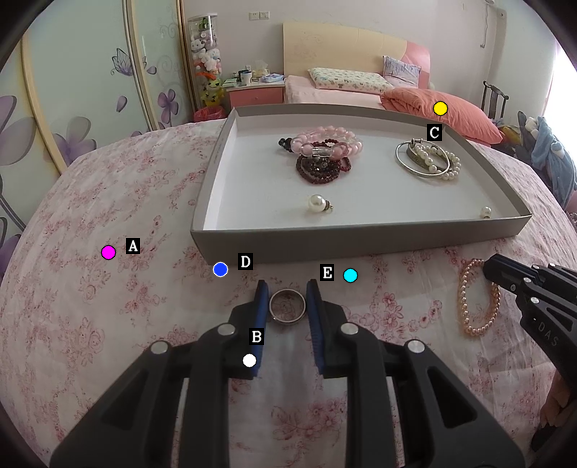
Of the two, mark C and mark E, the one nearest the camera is mark E.
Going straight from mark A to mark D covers 10.9 centimetres.
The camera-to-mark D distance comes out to 13.6 centimetres.
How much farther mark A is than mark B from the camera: 7.6 centimetres.
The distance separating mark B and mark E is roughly 8.7 centimetres.
